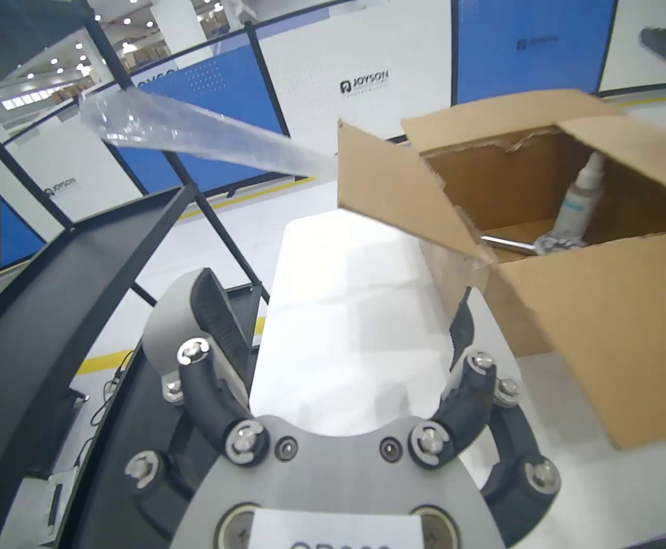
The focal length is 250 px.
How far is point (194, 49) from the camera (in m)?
1.739
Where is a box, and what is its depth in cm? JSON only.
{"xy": [491, 166], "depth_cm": 35.3}
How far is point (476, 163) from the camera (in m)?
0.351
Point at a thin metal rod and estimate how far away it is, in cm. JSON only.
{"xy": [144, 294], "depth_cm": 77.9}
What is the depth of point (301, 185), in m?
2.308
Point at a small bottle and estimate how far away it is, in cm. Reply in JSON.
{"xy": [581, 199], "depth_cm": 30.3}
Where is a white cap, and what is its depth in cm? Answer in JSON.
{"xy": [590, 176], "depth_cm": 28.3}
